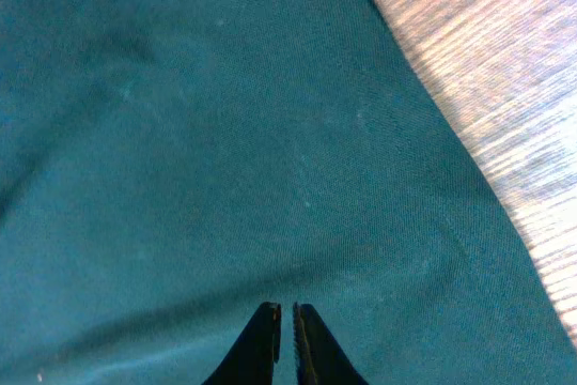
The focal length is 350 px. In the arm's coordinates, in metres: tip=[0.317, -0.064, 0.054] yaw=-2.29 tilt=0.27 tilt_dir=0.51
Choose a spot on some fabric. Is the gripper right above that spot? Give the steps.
Fabric: at (212, 165)
Spot straight below the gripper: (324, 223)
Offset right in the image: about -0.052 m
Offset up in the image: about 0.022 m
Image right, in the arm's axes = (cos(yaw), sin(yaw)) = (cos(-2.29), sin(-2.29)) = (-0.659, -0.752)
Image up, in the arm's axes = (-sin(yaw), cos(yaw)) = (0.752, -0.659)
Move = offset right * image right + offset up * image up = -0.052 * (-0.659, -0.752) + 0.022 * (0.752, -0.659) = (0.051, 0.025) m
New position = tip + move = (0.317, -0.064) + (0.051, 0.025) = (0.368, -0.039) m
Distance to move = sqrt(0.051^2 + 0.025^2) = 0.057 m
Lined up (within 0.02 m)? 0.057 >= 0.02, so no
